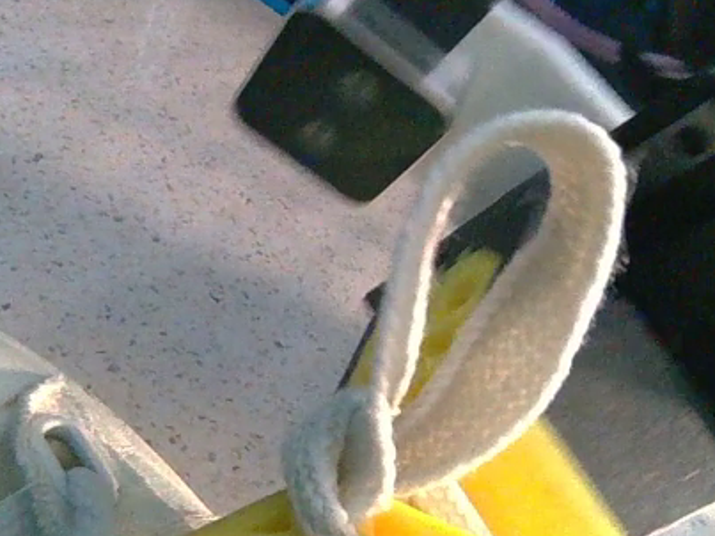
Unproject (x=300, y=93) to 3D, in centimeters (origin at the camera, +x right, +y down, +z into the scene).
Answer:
(-1.3, -3.9, 15.3)

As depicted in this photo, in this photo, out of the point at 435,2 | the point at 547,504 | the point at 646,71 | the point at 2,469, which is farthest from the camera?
the point at 646,71

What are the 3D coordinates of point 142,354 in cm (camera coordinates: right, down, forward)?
(-7.3, 2.9, 23.1)

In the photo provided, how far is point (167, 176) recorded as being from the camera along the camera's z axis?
0.33 m

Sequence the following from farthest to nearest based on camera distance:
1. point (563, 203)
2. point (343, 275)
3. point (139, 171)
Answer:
point (343, 275), point (139, 171), point (563, 203)

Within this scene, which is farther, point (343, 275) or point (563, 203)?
point (343, 275)

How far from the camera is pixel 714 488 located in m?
0.11

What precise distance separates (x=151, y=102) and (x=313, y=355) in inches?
7.33

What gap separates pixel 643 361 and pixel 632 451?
0.053 ft

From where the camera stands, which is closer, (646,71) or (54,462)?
(54,462)

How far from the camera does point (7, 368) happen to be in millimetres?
138

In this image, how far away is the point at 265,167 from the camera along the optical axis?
387 millimetres

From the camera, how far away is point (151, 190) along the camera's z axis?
0.31 meters

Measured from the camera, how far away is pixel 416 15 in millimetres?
141

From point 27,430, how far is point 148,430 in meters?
0.08

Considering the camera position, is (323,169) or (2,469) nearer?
(2,469)

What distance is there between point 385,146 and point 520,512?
0.09 meters

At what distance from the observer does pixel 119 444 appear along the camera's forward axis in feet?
0.46

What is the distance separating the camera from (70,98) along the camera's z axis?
0.34 m

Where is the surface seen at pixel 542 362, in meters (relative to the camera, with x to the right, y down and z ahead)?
(0.019, 0.010, 0.073)

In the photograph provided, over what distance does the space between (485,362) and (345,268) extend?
274 mm

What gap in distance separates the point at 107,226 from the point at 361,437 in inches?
8.84

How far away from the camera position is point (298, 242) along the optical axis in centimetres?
34.3
